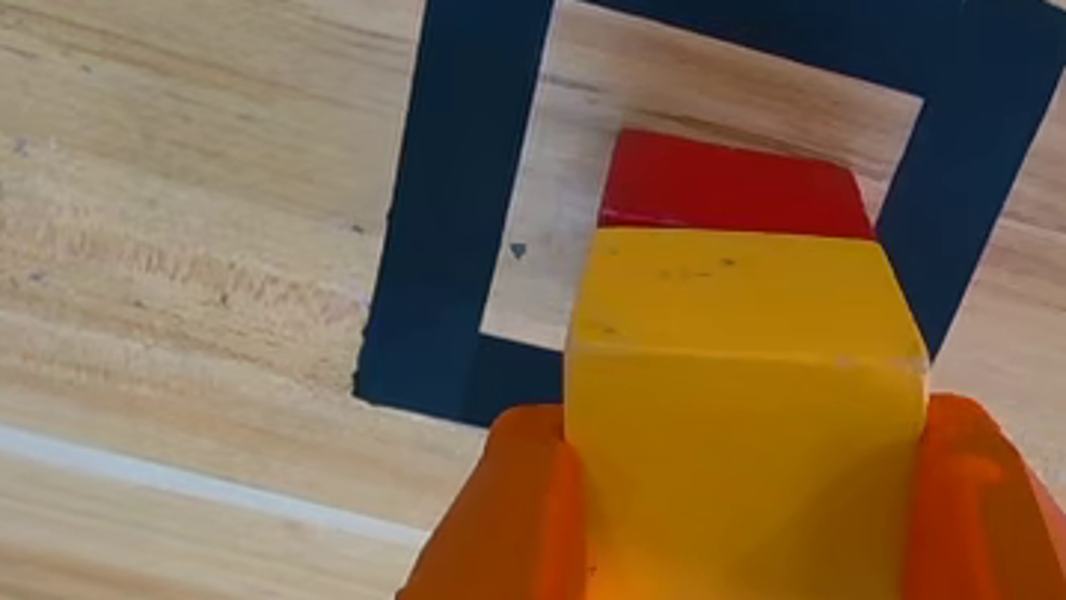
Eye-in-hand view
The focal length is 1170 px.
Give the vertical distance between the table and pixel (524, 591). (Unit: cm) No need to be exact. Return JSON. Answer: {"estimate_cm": 11}
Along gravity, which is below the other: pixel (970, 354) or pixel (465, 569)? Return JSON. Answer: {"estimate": "pixel (970, 354)"}
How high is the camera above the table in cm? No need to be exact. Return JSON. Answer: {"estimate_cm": 19}
